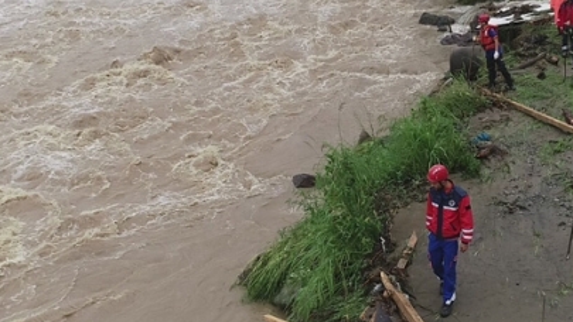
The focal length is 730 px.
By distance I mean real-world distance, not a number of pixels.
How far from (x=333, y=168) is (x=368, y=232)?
163 cm

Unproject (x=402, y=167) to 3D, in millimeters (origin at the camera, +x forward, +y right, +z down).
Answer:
(10762, 1741, 95)

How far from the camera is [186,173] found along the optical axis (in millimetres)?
14427

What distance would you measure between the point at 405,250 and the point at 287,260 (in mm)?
1766

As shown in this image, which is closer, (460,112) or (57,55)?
(460,112)

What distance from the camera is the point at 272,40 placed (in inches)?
864

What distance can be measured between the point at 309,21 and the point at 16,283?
14.3m

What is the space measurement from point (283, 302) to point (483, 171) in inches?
139

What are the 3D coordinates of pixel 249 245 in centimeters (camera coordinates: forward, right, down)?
(1182, -55, 133)

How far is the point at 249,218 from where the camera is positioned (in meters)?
12.6

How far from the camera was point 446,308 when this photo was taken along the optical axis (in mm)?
7696

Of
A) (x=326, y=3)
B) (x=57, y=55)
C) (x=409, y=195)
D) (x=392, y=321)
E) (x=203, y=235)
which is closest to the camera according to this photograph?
(x=392, y=321)

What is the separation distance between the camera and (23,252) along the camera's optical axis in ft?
40.3

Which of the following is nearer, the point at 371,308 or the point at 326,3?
the point at 371,308

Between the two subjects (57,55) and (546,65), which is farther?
(57,55)

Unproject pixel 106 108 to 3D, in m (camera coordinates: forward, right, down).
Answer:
(17.60, -4.09, -1.25)

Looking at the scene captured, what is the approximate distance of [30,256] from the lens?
12.2m

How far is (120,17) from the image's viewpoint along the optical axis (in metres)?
25.0

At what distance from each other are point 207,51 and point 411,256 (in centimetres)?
1371

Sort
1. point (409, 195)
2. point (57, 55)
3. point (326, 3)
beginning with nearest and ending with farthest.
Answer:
1. point (409, 195)
2. point (57, 55)
3. point (326, 3)

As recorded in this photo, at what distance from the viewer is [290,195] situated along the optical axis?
13.1m

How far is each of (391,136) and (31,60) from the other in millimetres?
12818

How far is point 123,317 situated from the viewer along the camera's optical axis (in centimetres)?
1056
